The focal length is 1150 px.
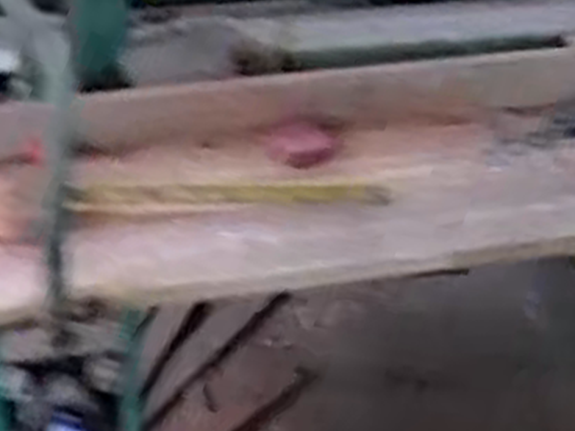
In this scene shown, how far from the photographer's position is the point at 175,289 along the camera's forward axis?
880 millimetres

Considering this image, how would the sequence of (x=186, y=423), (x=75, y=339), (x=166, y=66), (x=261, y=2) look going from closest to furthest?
(x=75, y=339) → (x=166, y=66) → (x=261, y=2) → (x=186, y=423)

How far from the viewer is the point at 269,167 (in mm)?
1005

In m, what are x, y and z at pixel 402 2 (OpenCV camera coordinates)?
(0.127, -0.236, 1.271)

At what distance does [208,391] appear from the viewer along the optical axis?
2189mm

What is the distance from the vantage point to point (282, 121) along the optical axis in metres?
1.069

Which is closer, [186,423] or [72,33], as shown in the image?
[72,33]

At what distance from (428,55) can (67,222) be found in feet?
1.418

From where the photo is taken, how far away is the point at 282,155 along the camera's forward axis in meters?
1.025

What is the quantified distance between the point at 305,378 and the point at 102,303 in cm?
142.0

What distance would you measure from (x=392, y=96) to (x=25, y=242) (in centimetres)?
40.5

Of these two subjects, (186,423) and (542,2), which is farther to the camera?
(186,423)

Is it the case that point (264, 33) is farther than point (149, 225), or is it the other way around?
point (264, 33)

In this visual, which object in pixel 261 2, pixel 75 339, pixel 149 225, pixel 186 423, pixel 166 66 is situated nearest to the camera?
pixel 75 339

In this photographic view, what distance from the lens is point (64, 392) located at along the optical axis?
0.801 m

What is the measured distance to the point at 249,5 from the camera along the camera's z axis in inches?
49.38

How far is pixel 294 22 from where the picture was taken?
1.167m

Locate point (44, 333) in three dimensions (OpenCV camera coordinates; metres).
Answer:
(-0.172, 0.084, 0.818)

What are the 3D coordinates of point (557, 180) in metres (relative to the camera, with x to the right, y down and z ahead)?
(0.247, -0.032, 1.062)

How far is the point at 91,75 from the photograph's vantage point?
1114 millimetres

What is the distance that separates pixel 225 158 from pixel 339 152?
0.354ft

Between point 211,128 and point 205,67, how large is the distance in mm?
122

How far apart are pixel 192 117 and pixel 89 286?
0.774 ft
